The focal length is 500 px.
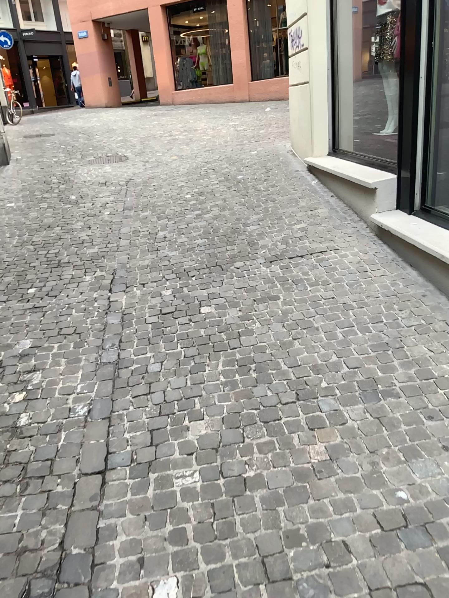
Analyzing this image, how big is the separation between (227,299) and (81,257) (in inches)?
71.2

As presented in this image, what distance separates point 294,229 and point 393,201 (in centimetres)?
93

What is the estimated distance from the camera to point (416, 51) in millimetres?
3855

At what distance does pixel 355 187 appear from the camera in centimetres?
497

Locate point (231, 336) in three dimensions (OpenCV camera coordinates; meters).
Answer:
(0.05, 0.28, 3.19)

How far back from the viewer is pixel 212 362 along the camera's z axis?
2967 mm

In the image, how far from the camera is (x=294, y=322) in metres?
3.25

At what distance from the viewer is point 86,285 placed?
4.18 meters

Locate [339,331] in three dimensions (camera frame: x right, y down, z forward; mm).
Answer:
(715, 243, 3090)

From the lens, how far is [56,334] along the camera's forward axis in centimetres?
345

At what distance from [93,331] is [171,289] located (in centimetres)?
73

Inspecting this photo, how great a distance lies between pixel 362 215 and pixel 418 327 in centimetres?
187

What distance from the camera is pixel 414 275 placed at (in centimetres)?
367

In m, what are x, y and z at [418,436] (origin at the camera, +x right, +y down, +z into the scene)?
(0.89, 0.66, 2.28)

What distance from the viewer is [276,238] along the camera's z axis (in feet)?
15.1

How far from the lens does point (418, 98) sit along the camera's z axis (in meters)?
3.84
